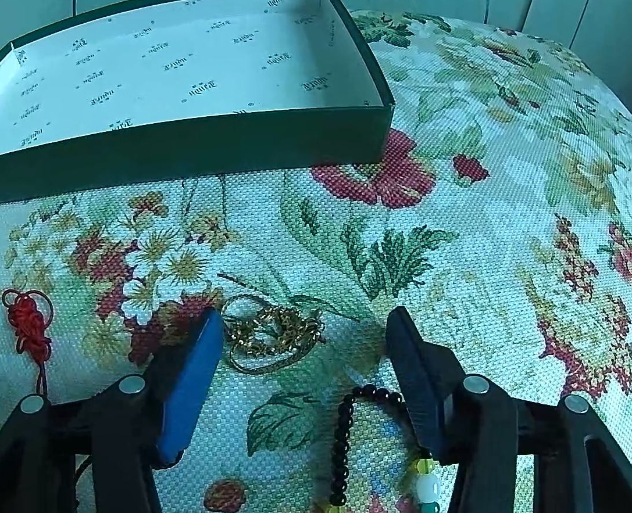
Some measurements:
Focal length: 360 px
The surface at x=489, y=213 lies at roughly 6.3 inches from the camera.
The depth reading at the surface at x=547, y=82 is 9.6 inches.
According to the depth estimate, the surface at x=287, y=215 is 6.1 inches from the camera.
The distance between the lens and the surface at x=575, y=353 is 4.9 inches.
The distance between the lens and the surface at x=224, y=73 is 8.3 inches.
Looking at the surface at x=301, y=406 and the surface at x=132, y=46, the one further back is the surface at x=132, y=46.
